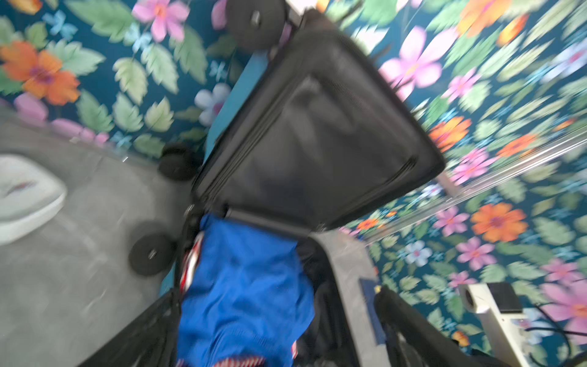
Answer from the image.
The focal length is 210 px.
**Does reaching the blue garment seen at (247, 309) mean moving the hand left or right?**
Easy: left.

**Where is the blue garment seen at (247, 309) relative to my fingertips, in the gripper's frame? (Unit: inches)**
Using the gripper's own axes, the move from the fingertips to the blue garment seen at (247, 309) is 2.3 in to the left, 10.0 in down and 6.6 in forward.

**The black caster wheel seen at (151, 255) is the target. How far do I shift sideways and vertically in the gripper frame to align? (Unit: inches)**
The gripper should go 8.0 in to the left and 5.9 in down.

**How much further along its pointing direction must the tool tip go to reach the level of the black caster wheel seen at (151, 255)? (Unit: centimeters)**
18.3 cm from the fingertips.

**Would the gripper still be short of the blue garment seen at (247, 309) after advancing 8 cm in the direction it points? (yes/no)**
Yes

